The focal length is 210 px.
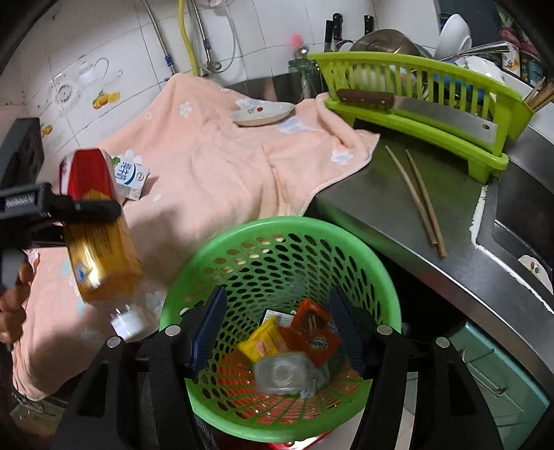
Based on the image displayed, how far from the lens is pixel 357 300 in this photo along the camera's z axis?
267mm

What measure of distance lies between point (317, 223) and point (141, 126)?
2.045 feet

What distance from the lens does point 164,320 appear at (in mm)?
218

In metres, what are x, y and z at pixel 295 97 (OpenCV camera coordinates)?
(0.061, -0.443, 0.580)

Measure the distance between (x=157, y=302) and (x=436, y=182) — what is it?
1.487 feet

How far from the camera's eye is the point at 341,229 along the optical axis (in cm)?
25.9

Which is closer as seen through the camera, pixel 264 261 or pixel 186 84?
pixel 264 261

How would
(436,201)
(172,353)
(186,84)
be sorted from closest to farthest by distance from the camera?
(172,353)
(436,201)
(186,84)

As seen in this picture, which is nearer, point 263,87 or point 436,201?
point 436,201

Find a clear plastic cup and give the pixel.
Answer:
(284, 372)

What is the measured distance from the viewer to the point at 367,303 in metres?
0.24

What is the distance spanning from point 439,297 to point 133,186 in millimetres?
516

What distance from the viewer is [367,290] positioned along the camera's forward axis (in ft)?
0.76

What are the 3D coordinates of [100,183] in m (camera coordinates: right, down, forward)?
(-0.152, -0.045, 0.134)

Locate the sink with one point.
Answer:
(519, 225)

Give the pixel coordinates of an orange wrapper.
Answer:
[315, 329]

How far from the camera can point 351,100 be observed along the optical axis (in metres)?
0.32

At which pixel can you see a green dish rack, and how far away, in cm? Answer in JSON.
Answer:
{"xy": [416, 104], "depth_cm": 23.3}

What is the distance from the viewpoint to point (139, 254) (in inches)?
10.01

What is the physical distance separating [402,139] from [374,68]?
15.5cm

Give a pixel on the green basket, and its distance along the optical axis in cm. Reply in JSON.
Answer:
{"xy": [381, 277], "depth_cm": 20.3}

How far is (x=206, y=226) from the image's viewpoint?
27.8cm

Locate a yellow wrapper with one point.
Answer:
[263, 343]
